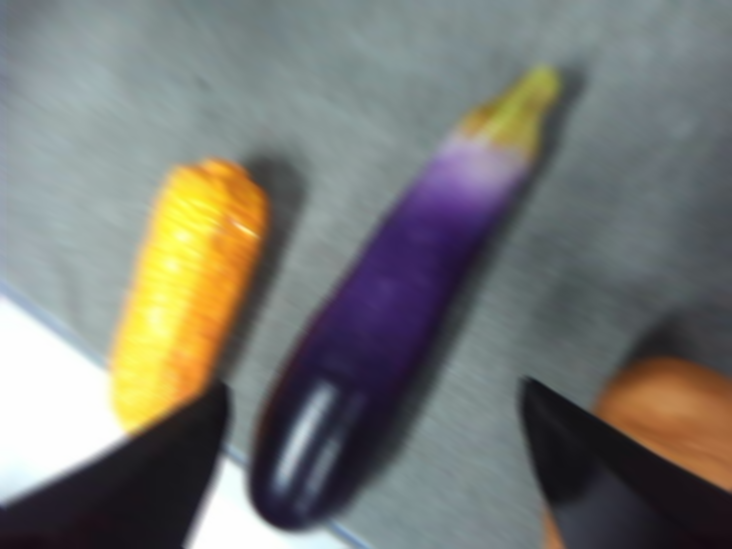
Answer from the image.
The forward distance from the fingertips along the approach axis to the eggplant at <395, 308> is 6.4cm.
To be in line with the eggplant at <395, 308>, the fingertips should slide 0.6cm to the right.
